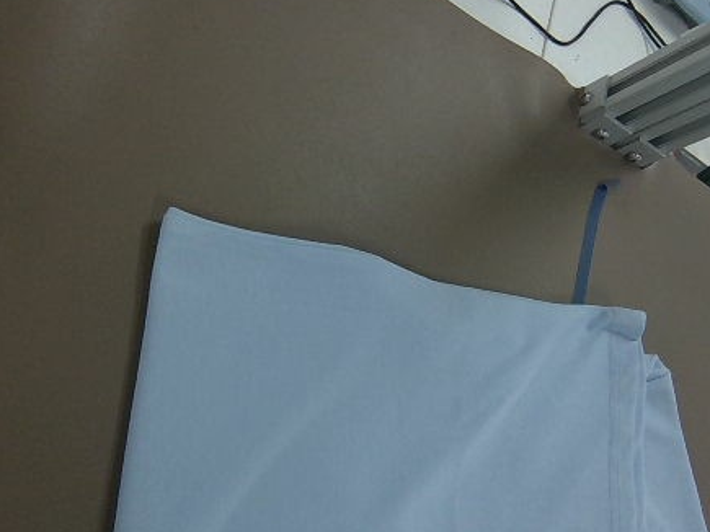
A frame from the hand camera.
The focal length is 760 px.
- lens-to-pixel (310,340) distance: 15 in.
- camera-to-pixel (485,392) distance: 17 in.
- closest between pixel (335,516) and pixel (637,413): Pixel (335,516).
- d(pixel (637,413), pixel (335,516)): 9 in.
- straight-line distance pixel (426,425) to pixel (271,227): 5 in.
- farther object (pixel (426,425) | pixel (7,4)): Pixel (426,425).
